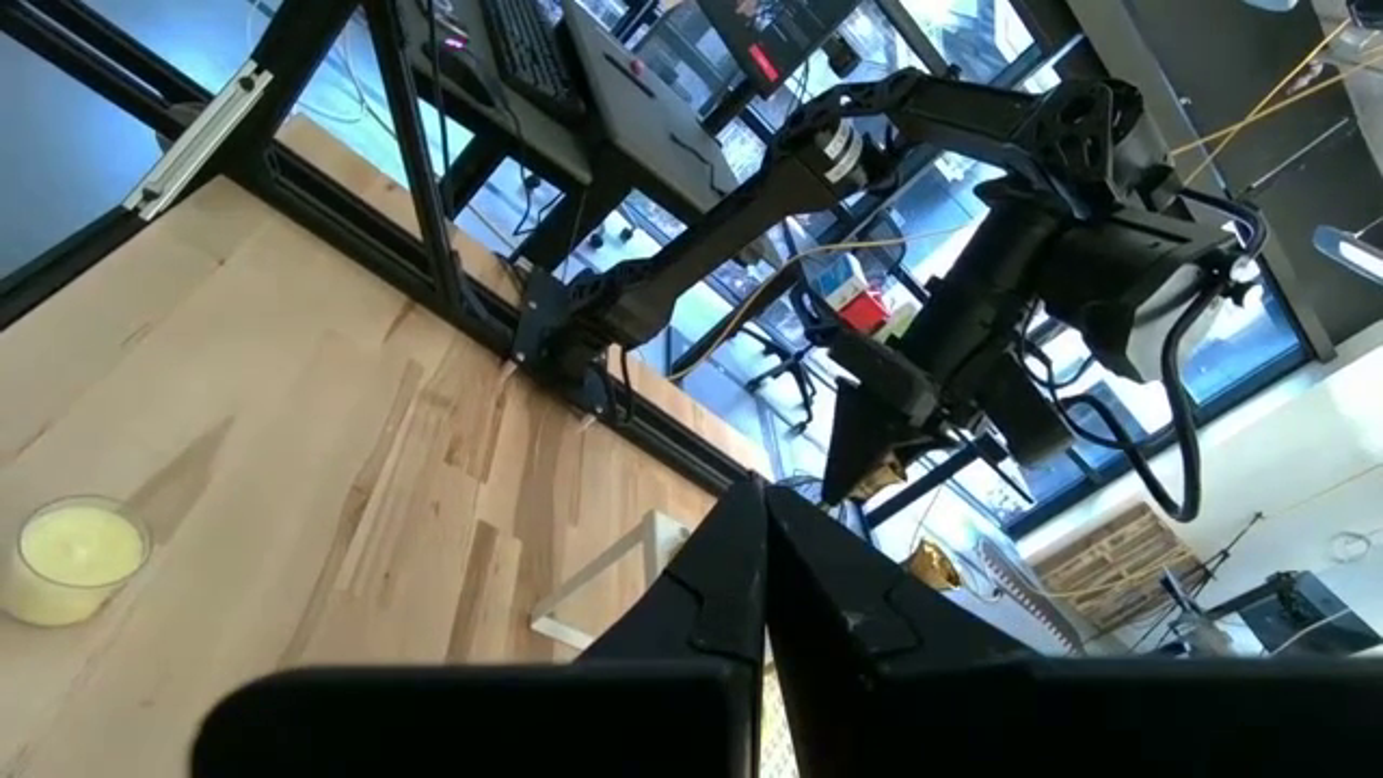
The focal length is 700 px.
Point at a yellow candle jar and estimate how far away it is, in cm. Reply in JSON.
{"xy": [78, 554], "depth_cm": 33.3}
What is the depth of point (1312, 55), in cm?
354.8
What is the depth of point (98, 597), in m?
0.340
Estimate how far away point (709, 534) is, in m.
0.085
